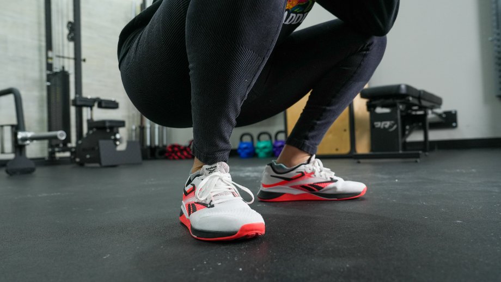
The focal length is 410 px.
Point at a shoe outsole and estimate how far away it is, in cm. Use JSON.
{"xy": [305, 196], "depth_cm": 99.7}
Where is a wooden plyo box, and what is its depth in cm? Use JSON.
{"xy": [337, 128], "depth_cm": 310.8}
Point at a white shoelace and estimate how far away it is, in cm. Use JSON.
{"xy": [219, 187], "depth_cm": 72.4}
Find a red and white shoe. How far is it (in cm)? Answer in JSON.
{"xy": [305, 183], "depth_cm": 97.9}
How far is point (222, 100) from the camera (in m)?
0.673
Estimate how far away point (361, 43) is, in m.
0.912
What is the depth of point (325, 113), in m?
0.962
